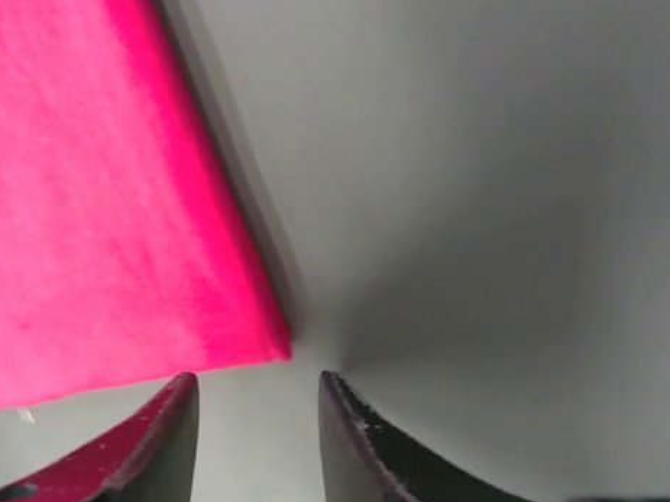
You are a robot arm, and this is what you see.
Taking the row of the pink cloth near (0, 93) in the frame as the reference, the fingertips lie below it.
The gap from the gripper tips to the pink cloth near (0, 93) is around 13.3 centimetres.
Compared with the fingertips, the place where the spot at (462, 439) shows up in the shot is lower.
